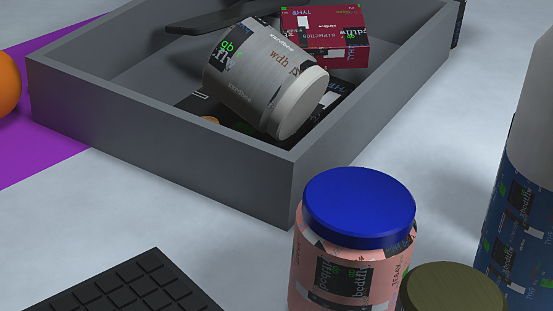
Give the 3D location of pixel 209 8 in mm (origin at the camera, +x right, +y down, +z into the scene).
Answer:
(-85, -187, 1035)

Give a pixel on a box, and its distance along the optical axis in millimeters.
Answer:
[328,34], 865 millimeters

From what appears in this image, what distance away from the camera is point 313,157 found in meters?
0.71

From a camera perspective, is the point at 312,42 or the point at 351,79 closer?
the point at 312,42

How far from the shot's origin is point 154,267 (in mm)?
646

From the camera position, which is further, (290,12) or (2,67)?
(290,12)

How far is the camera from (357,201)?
0.58 meters

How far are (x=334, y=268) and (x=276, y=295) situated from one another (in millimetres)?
100

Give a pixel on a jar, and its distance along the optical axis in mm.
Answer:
(351, 242), 556 mm

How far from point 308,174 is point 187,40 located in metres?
0.35

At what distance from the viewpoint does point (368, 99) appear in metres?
0.79

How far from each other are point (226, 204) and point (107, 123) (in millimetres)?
141

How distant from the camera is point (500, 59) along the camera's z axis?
1015 millimetres

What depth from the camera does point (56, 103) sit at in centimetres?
79.9

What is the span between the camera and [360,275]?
0.57m

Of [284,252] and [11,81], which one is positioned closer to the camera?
[284,252]

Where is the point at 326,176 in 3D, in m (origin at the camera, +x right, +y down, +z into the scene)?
(0.037, 0.016, 0.603)

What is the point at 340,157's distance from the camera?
77.6 centimetres

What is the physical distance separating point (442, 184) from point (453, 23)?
0.863 ft
